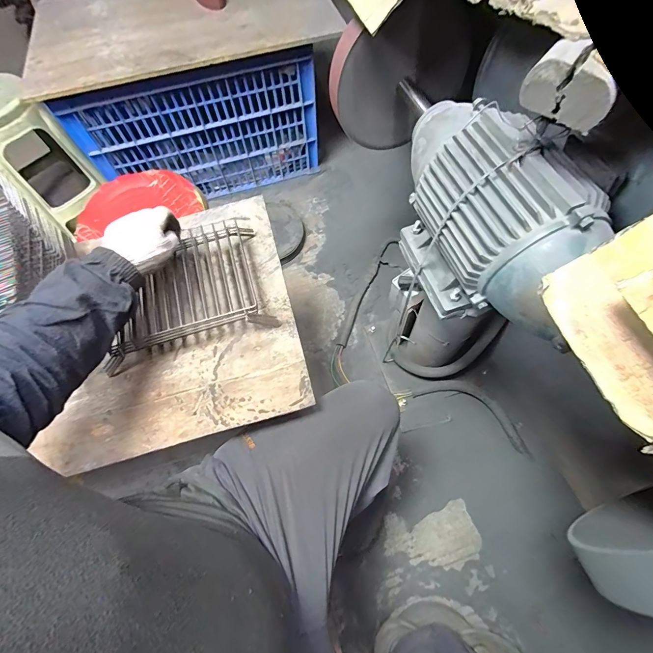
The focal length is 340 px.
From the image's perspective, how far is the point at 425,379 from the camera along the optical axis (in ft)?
3.304

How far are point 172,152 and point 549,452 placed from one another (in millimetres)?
1494

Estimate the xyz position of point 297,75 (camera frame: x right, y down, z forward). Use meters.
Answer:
(-0.095, -0.829, 1.137)

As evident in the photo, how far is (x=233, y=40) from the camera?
1.037 m

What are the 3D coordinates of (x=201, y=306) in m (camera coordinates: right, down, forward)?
(-0.222, -0.035, 0.610)

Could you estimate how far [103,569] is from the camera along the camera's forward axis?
0.756 ft

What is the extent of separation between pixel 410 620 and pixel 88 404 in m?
0.817

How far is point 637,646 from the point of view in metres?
0.810

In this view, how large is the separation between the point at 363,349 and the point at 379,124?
2.051 ft

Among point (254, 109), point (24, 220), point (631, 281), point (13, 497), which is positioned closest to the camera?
point (13, 497)

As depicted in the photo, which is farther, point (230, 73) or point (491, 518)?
point (230, 73)

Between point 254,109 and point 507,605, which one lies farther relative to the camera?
point 254,109

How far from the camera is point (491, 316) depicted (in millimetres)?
869

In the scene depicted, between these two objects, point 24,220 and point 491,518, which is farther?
point 491,518

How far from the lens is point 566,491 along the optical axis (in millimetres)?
789

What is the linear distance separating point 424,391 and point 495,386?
7.99 inches

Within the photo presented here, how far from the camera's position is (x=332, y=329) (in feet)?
3.754

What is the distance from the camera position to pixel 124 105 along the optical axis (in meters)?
1.068

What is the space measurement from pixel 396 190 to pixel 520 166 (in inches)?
34.32

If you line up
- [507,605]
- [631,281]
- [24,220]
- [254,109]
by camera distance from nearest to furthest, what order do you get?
1. [631,281]
2. [24,220]
3. [507,605]
4. [254,109]

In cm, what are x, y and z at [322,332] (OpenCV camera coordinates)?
(-1.2, 1.9, 114.0)

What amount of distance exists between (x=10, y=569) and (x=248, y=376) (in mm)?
369

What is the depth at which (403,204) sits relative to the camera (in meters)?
1.248
